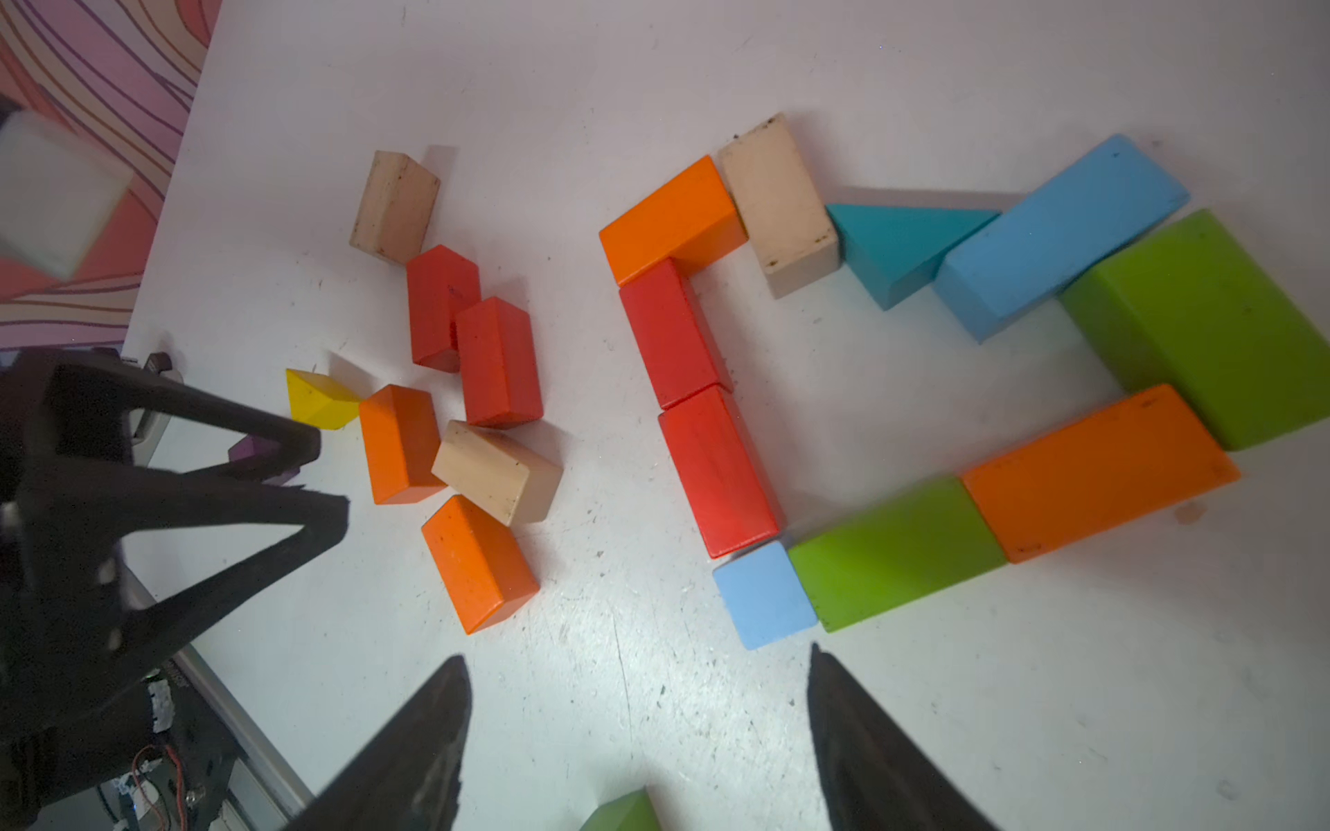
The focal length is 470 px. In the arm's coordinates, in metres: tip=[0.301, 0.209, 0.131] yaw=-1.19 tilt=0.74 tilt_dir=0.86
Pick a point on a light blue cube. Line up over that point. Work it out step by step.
Light blue cube: pixel (761, 594)
Spot straight below the gripper: (741, 599)
Offset right in the picture ≈ 0.007 m
Offset up in the picture ≈ 0.002 m
Picture right, in the arm's axes = (cos(yaw), sin(yaw)) = (cos(-1.19), sin(-1.19)) = (0.372, -0.928)
Picture up, in the arm's axes = (-sin(yaw), cos(yaw)) = (0.928, 0.372)
Move = offset right · picture right + offset up · picture up = 0.007 · (0.372, -0.928) + 0.002 · (0.928, 0.372) = (0.004, -0.006) m
Target = tip + move = (0.301, 0.209) + (0.004, -0.006) = (0.305, 0.203) m
Length of the move = √(0.004² + (-0.006)²) = 0.007 m
Lined up before moving (within 0.02 m)? 0.007 < 0.02, so yes
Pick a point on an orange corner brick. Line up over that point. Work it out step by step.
Orange corner brick: pixel (673, 218)
Spot straight below the gripper: (741, 599)
Offset right in the picture ≈ -0.025 m
Offset up in the picture ≈ 0.150 m
Picture right, in the arm's axes = (cos(yaw), sin(yaw)) = (cos(-1.19), sin(-1.19)) = (0.372, -0.928)
Picture up, in the arm's axes = (-sin(yaw), cos(yaw)) = (0.928, 0.372)
Move = offset right · picture right + offset up · picture up = -0.025 · (0.372, -0.928) + 0.150 · (0.928, 0.372) = (0.130, 0.079) m
Target = tip + move = (0.301, 0.209) + (0.130, 0.079) = (0.431, 0.288) m
Length of the move = √(0.130² + 0.079²) = 0.152 m
Lined up before moving (within 0.02 m)? 0.152 ≥ 0.02, so no
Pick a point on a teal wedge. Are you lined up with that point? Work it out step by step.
Teal wedge: pixel (900, 245)
Spot straight below the gripper: (741, 599)
Offset right in the picture ≈ 0.062 m
Offset up in the picture ≈ 0.120 m
Picture right, in the arm's axes = (cos(yaw), sin(yaw)) = (cos(-1.19), sin(-1.19)) = (0.372, -0.928)
Picture up, in the arm's axes = (-sin(yaw), cos(yaw)) = (0.928, 0.372)
Move = offset right · picture right + offset up · picture up = 0.062 · (0.372, -0.928) + 0.120 · (0.928, 0.372) = (0.134, -0.013) m
Target = tip + move = (0.301, 0.209) + (0.134, -0.013) = (0.435, 0.196) m
Length of the move = √(0.134² + (-0.013)²) = 0.135 m
Lined up (within 0.02 m)? 0.135 ≥ 0.02, so no
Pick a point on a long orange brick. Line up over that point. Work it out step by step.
Long orange brick: pixel (1096, 471)
Spot straight below the gripper: (741, 599)
Offset right in the picture ≈ 0.112 m
Offset up in the picture ≈ 0.043 m
Picture right, in the arm's axes = (cos(yaw), sin(yaw)) = (cos(-1.19), sin(-1.19)) = (0.372, -0.928)
Picture up, in the arm's axes = (-sin(yaw), cos(yaw)) = (0.928, 0.372)
Move = offset right · picture right + offset up · picture up = 0.112 · (0.372, -0.928) + 0.043 · (0.928, 0.372) = (0.082, -0.088) m
Target = tip + move = (0.301, 0.209) + (0.082, -0.088) = (0.383, 0.121) m
Length of the move = √(0.082² + (-0.088)²) = 0.120 m
Lined up before moving (within 0.02 m)? 0.120 ≥ 0.02, so no
